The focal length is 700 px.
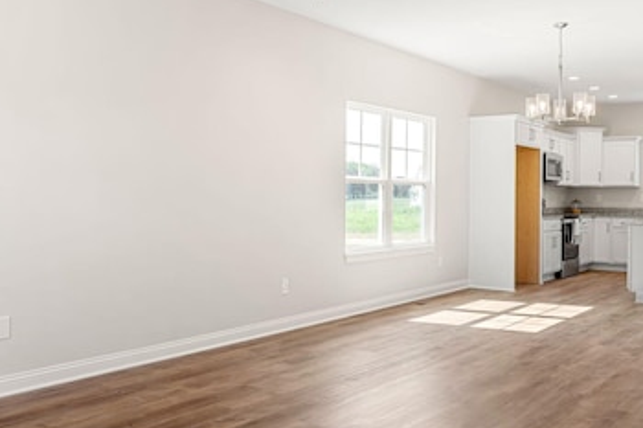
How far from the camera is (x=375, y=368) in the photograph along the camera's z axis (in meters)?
4.67

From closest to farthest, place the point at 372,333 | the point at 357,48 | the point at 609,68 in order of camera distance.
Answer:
the point at 372,333, the point at 357,48, the point at 609,68

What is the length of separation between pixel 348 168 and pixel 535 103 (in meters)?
1.89

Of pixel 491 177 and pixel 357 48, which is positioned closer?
pixel 357 48

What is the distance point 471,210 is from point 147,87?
4951mm

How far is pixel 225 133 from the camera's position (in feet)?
18.3

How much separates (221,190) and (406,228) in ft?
9.50

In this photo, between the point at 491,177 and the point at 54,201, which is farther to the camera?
the point at 491,177

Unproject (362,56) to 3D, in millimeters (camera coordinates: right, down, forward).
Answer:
(423, -1586, 7032)

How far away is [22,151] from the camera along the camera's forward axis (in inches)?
168

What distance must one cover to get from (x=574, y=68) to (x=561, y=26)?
2.15 meters

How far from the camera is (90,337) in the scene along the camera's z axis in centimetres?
465

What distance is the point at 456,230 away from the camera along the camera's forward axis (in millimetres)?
8515

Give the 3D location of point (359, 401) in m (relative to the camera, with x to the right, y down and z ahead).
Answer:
(0.22, 1.05, 3.91)

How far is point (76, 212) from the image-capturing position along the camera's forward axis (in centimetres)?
456

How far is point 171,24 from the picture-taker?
16.9 ft

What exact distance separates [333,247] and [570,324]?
7.56 ft

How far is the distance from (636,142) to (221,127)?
25.9 ft

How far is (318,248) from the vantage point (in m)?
6.48

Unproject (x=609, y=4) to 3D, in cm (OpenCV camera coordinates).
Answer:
(236, -172, 561)

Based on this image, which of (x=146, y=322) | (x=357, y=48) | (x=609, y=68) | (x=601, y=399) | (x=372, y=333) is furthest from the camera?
(x=609, y=68)

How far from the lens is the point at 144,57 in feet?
16.2

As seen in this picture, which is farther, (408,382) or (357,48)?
(357,48)
